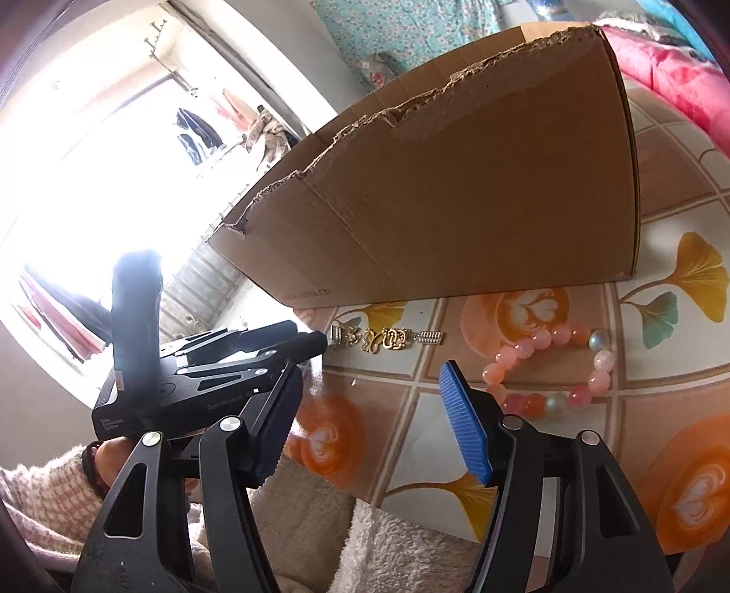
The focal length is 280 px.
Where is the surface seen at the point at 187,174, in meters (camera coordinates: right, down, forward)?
(-1.693, -1.137, 1.932)

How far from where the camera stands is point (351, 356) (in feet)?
0.618

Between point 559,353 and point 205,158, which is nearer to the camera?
point 559,353

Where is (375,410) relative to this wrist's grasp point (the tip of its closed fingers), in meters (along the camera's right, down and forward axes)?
(0.000, 0.026, 0.021)

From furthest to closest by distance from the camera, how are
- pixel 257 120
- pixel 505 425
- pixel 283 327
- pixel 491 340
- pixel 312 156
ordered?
pixel 257 120, pixel 312 156, pixel 283 327, pixel 491 340, pixel 505 425

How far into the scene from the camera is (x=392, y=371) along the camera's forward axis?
6.33 inches

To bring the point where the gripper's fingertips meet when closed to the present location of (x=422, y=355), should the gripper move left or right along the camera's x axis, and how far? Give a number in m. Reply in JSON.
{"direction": "right", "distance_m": 0.026}

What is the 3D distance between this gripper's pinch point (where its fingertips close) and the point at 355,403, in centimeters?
4.4

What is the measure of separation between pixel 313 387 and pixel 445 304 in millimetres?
110

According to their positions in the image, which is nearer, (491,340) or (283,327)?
(491,340)

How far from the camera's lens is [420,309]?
0.581 ft

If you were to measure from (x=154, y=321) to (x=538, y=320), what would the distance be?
0.199 meters

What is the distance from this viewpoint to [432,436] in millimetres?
121

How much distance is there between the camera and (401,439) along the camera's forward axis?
0.426 feet

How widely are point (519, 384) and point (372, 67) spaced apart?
2.121 meters

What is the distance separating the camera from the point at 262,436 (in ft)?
0.240

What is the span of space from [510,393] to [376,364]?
8.6cm

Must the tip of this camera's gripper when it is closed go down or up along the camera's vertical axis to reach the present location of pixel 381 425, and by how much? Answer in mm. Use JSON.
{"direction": "down", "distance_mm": 32}

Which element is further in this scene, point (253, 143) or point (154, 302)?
point (253, 143)

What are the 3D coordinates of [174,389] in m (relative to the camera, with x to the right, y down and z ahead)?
(-0.103, 0.046, 0.112)

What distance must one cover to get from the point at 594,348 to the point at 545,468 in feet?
0.223

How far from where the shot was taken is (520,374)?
11.2 cm

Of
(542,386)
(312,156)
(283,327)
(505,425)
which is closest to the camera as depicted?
(505,425)

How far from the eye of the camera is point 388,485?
0.384 ft

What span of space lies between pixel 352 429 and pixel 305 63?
205.4 cm

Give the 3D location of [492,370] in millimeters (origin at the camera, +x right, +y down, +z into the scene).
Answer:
(56, 33, 120)

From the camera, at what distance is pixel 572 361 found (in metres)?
0.099
